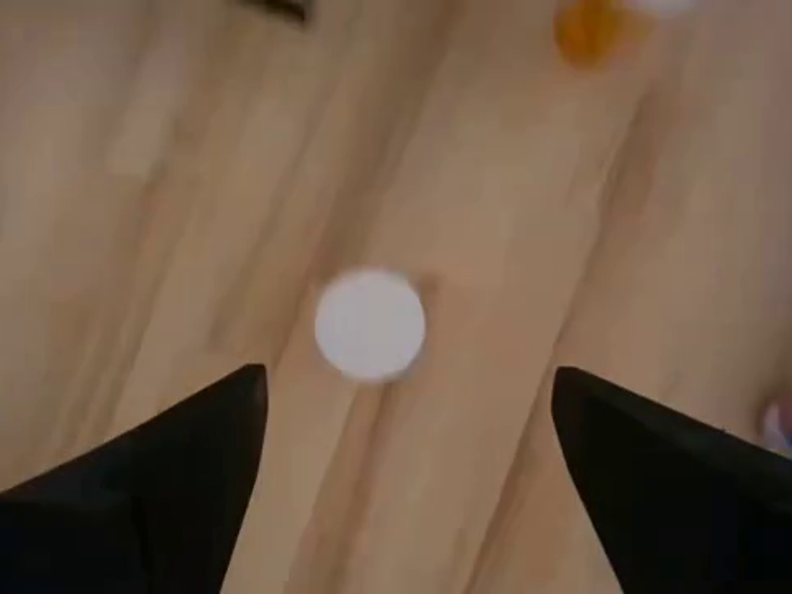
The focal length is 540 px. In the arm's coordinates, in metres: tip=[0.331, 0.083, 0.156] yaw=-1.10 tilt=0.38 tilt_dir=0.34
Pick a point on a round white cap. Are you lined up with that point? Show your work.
Round white cap: at (370, 307)
Where the gripper would land: (385, 358)
Gap right in the image ≈ -0.006 m
Gap up in the image ≈ 0.020 m
Image right, in the arm's axes = (cos(yaw), sin(yaw)) = (cos(-1.10), sin(-1.10)) = (0.454, -0.891)
Image up, in the arm's axes = (-sin(yaw), cos(yaw)) = (0.891, 0.454)
Move = gap right * image right + gap up * image up = -0.006 * (0.454, -0.891) + 0.020 * (0.891, 0.454) = (0.015, 0.014) m
New position = tip + move = (0.331, 0.083) + (0.015, 0.014) = (0.346, 0.097) m
Length of the move = sqrt(0.015^2 + 0.014^2) = 0.021 m
Lined up (within 0.02 m)? 0.021 >= 0.02, so no
